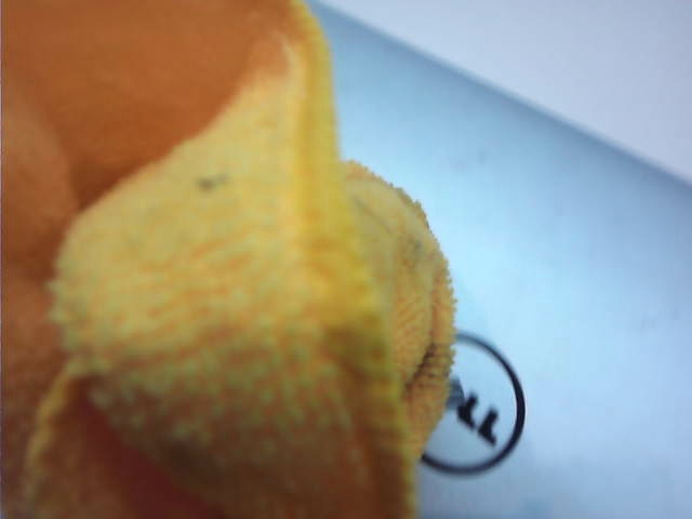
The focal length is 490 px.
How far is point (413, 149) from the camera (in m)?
0.191
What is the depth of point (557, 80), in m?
0.225
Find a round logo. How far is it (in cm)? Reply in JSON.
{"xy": [477, 435], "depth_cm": 14.5}
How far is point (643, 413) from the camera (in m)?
0.144
